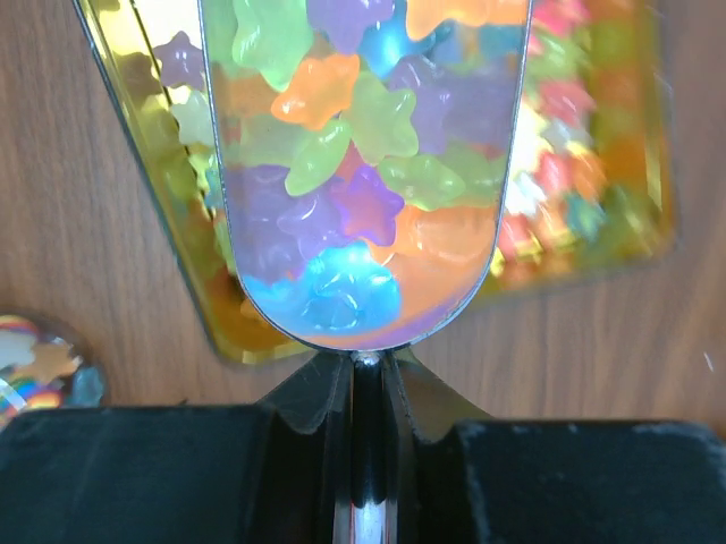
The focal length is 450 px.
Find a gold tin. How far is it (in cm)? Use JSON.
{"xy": [626, 78], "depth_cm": 17.8}
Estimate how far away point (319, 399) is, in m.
0.083
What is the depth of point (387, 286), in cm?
10.4
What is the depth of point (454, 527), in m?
0.031
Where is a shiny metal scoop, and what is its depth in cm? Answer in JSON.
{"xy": [366, 113], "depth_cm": 9.3}
